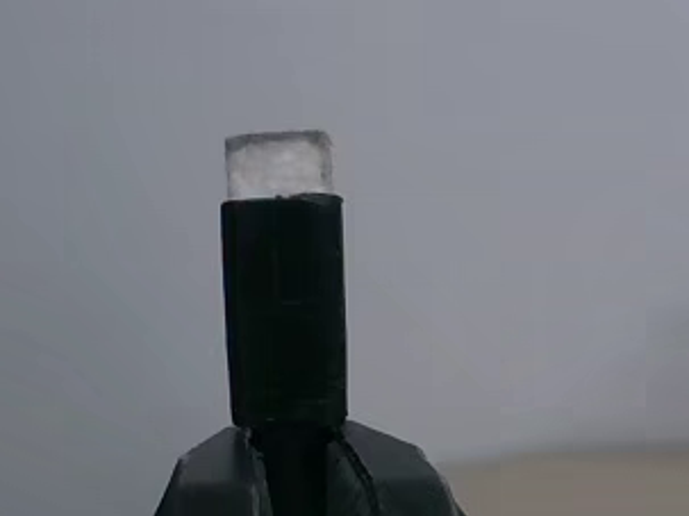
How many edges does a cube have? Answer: A cube has twelve edges.
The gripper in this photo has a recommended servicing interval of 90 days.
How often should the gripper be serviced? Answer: The gripper should be serviced every 90 days.
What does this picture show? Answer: A dark, tube-like object with a pale, translucent-looking top stands upright between dark gripper jaws against a blurry grey background.
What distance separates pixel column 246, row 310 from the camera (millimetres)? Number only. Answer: 98
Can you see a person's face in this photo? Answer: No, there's no face.
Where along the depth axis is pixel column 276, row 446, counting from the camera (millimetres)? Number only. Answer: 98
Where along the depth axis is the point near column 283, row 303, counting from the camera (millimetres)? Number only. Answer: 97
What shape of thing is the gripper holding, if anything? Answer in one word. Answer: Cylinder
